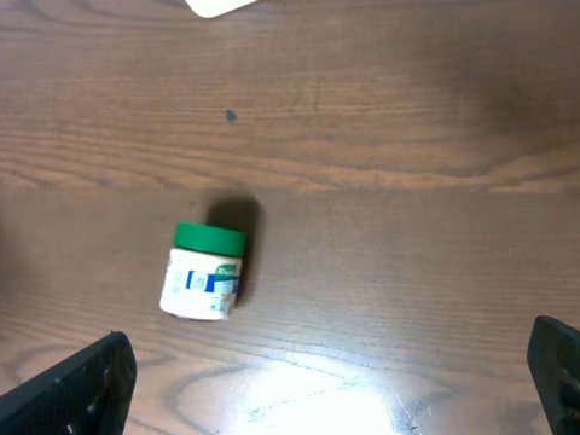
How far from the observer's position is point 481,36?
0.37 metres

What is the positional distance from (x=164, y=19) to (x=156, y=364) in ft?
1.30

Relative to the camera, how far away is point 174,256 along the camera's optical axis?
14.16 inches

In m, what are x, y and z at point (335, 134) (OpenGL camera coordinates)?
(0.047, 0.084, -0.398)

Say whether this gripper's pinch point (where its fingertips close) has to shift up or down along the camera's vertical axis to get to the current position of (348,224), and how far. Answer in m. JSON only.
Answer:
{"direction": "up", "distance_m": 0.028}

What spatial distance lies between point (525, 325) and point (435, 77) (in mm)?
245

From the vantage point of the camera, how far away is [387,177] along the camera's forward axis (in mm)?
377

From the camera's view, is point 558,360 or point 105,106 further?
point 105,106

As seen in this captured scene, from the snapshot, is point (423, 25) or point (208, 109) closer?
point (423, 25)

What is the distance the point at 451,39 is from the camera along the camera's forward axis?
375 millimetres

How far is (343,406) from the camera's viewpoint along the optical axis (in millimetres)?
362

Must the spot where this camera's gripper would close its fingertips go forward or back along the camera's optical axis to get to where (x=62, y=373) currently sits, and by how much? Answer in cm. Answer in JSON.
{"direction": "back", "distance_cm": 1.8}

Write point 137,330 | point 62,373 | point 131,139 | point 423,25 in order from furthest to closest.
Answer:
point 131,139 → point 137,330 → point 423,25 → point 62,373

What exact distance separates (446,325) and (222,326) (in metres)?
0.22

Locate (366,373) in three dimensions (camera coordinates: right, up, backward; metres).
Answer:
(0.072, -0.146, -0.360)

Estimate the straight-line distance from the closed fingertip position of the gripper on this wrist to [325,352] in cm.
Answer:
29.5

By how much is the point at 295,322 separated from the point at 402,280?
112mm

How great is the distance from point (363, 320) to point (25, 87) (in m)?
0.51

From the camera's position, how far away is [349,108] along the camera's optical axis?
1.301ft

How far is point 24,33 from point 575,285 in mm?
704

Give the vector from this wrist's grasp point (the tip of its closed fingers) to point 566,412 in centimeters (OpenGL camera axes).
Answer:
(5.1, -0.7, 1.7)

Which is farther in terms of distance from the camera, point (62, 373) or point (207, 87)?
point (207, 87)

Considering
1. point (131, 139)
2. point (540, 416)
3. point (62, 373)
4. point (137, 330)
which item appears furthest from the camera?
point (131, 139)

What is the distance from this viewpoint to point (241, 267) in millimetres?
383

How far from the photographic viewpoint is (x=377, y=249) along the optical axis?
37.1 cm

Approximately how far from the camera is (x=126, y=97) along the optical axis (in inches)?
18.92

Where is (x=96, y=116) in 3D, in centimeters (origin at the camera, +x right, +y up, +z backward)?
(-23.2, 12.2, -49.0)
